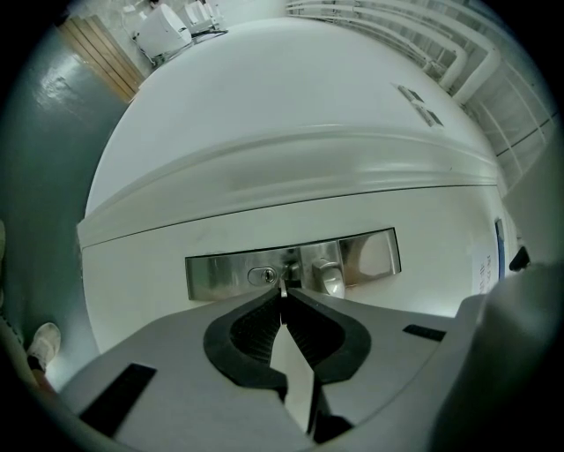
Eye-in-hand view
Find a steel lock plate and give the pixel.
(x=220, y=272)

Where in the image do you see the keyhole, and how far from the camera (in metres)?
(x=270, y=275), 0.16 metres

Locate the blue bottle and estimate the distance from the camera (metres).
I don't see any blue bottle in this image.

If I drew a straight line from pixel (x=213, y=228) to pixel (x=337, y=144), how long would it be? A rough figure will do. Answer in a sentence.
Between pixel (x=213, y=228) and pixel (x=337, y=144), the distance is 0.22 metres.

